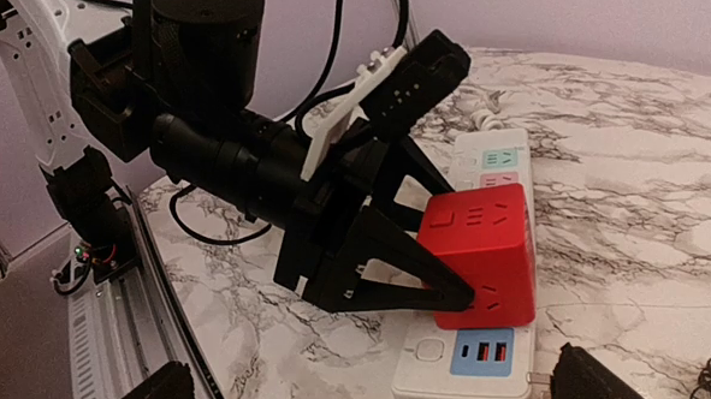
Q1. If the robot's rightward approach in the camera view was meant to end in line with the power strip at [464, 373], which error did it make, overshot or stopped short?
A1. stopped short

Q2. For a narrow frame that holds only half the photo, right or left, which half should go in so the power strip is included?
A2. right

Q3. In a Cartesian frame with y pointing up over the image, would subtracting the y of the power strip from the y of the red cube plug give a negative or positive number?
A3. positive

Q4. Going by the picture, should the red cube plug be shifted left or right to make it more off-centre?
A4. right

